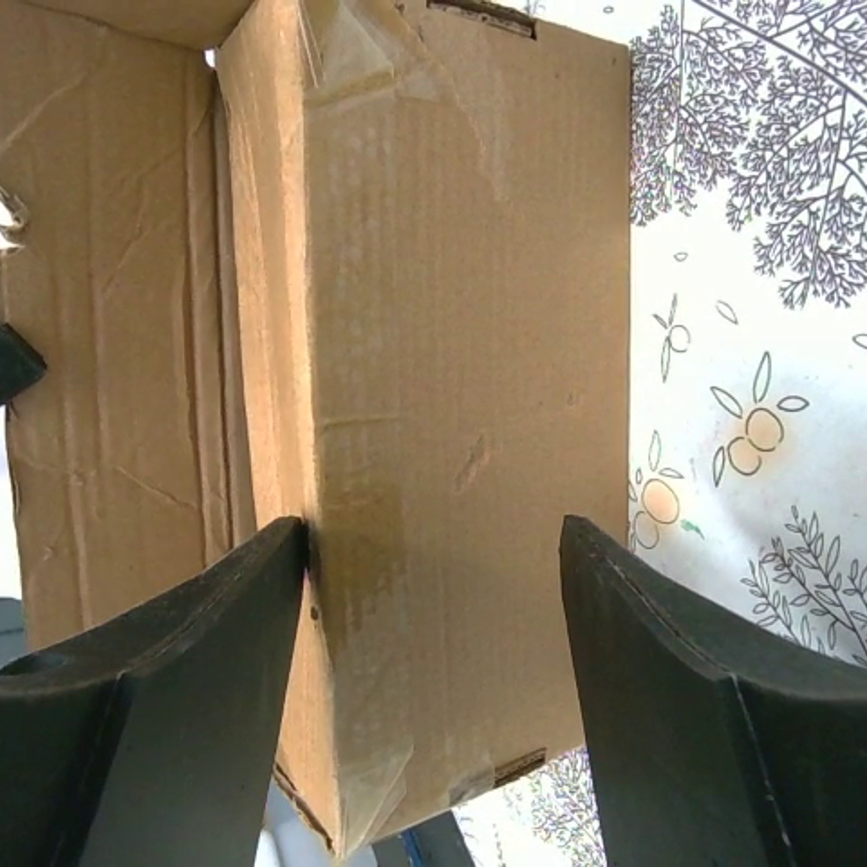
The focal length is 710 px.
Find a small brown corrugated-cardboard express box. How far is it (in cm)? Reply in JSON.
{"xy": [354, 244], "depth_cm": 13.5}
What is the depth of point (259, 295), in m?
0.156
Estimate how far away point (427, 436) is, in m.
0.149
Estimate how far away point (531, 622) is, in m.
0.172
